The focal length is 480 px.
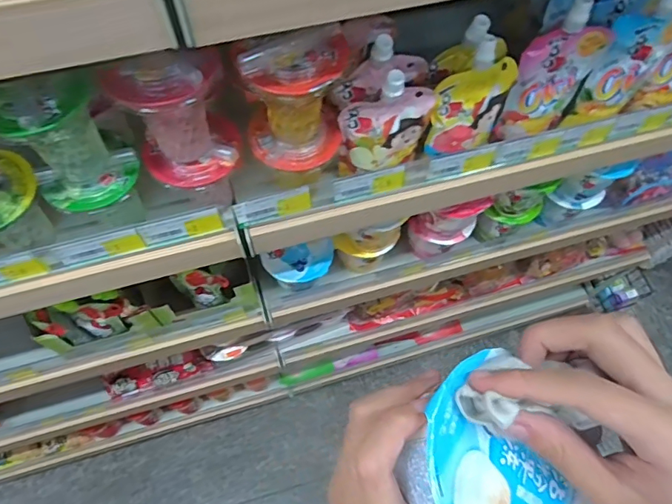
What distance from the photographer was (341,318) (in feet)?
3.18

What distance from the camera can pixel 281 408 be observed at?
1.34m

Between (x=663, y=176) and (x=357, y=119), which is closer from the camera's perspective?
(x=357, y=119)

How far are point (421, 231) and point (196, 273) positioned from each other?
32.1 cm

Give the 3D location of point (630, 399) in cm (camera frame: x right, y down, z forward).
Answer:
(12.0, 6.0, 18.9)

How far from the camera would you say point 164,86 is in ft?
1.23

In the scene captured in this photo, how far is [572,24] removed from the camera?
454mm

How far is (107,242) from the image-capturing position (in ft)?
1.57

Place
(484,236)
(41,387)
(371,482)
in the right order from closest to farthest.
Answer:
(371,482), (484,236), (41,387)

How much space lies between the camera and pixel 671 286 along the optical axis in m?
1.58

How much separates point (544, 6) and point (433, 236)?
30.2 cm

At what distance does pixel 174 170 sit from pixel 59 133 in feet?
0.31

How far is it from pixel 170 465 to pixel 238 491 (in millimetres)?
202

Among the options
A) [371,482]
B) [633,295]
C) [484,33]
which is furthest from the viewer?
[633,295]

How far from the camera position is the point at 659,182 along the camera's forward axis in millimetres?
790

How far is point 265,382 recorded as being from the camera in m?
1.19

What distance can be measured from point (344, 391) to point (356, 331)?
0.40 meters

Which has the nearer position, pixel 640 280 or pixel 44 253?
pixel 44 253

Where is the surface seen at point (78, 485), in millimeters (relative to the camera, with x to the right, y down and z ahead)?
(-671, 610, 1215)

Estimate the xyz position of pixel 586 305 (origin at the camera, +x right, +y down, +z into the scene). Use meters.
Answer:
(0.726, 0.159, 1.375)

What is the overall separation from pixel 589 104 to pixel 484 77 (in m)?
0.17

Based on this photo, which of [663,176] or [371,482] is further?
[663,176]

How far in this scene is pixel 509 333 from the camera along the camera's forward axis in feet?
4.72
